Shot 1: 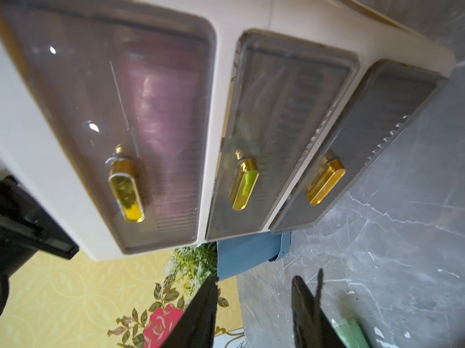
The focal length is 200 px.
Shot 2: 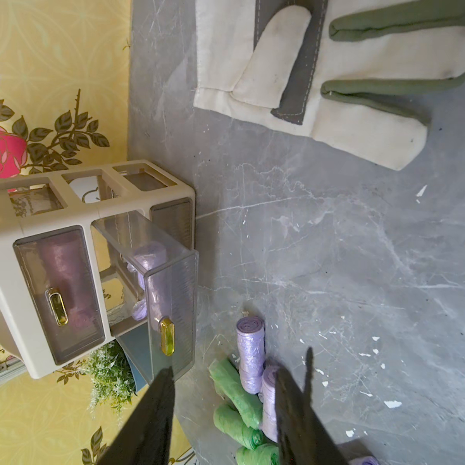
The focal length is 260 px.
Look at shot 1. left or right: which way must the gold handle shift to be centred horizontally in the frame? left
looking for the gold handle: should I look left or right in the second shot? left
